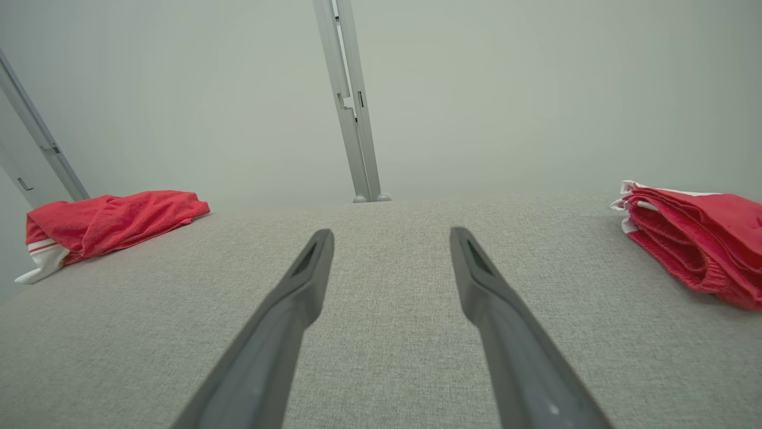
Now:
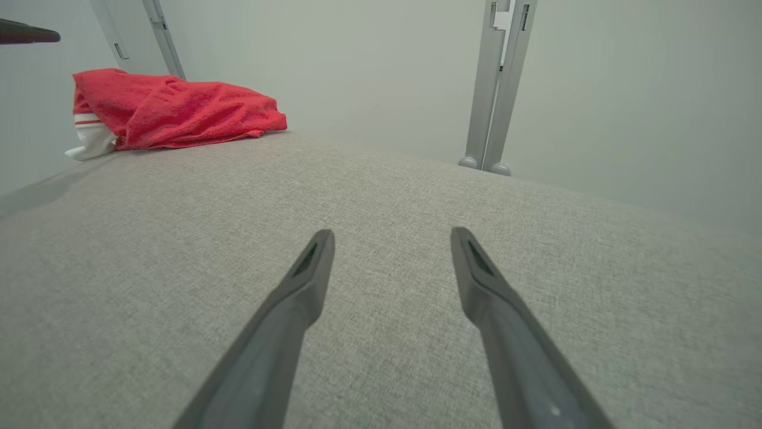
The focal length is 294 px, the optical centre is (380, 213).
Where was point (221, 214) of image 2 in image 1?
[188, 273]
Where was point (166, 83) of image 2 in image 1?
[107, 202]
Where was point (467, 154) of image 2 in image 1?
[356, 193]
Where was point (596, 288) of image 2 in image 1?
[401, 240]
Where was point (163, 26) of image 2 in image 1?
[55, 151]
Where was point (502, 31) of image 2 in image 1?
[350, 108]
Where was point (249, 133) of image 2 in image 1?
[182, 222]
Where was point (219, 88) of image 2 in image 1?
[150, 195]
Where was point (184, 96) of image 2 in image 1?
[124, 208]
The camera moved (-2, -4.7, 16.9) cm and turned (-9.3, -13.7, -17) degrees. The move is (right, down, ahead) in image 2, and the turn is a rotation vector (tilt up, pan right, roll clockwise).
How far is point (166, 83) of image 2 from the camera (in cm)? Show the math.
Same point in image 1: (107, 202)
Lens distortion: too large to triangulate
Depth ≈ 35.5 cm
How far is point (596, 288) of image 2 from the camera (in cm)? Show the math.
Same point in image 1: (401, 240)
Lens distortion: small
With the camera's turn undone = (401, 240) rotated by (9.3, 13.7, 17) degrees = (471, 209)
Disparity in x = 471 − 596 = -125 px
Pixels from centre = 471 − 380 = 91 px
Depth = (focal length × move right − pixels from centre × move ahead) ÷ disparity = (294 × (-2) − 91 × 16.9) ÷ (-125) = (-588 − 1537.9) ÷ (-125) = -2125.9 ÷ (-125) = 17.0 cm
